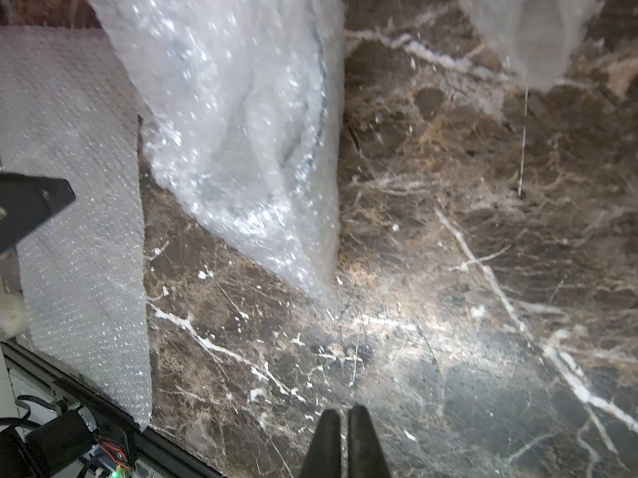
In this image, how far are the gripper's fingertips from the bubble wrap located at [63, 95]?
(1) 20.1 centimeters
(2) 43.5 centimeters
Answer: 2
